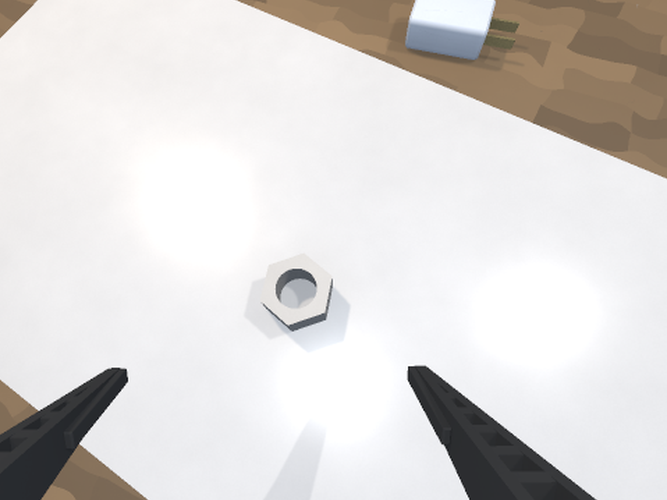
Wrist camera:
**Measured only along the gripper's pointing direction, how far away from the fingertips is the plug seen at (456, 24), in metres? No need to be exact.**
0.13

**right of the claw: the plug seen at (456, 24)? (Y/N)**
Y.

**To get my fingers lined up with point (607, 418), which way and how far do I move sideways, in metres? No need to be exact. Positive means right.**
0.15

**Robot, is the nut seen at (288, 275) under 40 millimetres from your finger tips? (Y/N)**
N.

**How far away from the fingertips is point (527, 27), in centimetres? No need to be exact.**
27

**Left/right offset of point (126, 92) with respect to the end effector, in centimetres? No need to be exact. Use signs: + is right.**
-10

